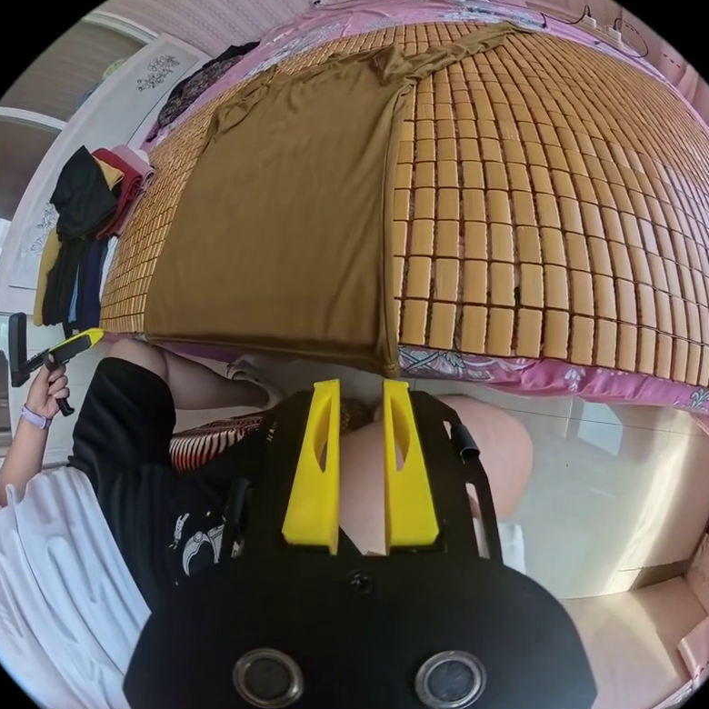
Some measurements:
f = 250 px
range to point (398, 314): 18.3 cm
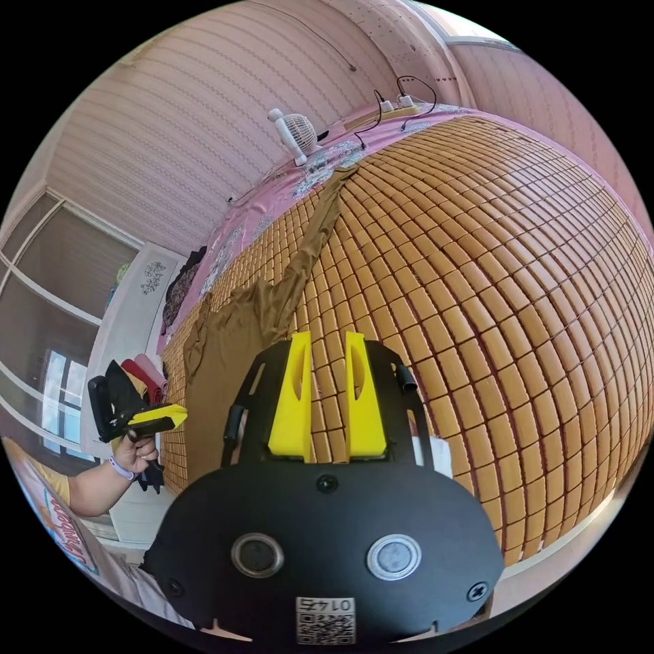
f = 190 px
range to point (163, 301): 105.2 cm
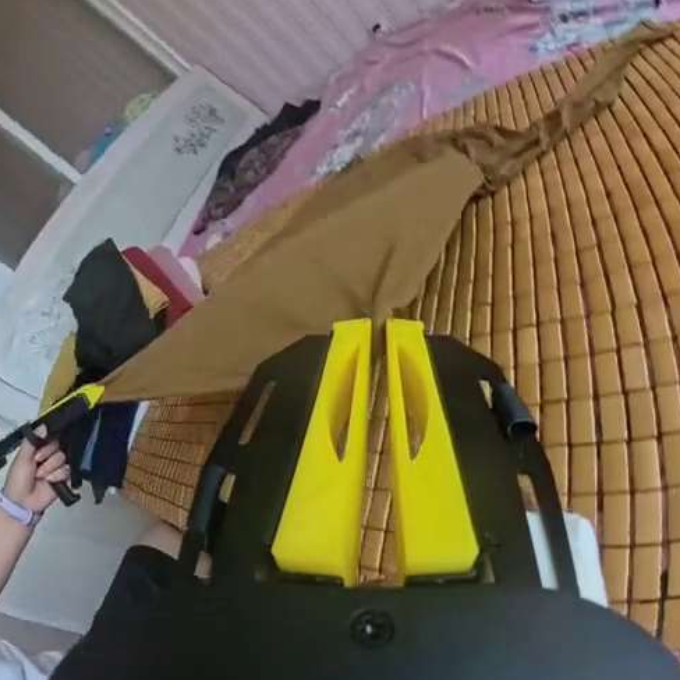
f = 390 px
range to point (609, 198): 28.9 cm
